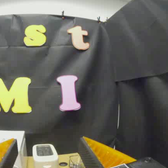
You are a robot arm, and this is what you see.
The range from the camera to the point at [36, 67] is 91.2 cm.
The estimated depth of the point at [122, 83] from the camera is 100.1 cm.
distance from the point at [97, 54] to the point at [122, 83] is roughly 36.4 cm
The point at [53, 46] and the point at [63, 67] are 23.4 cm apart.
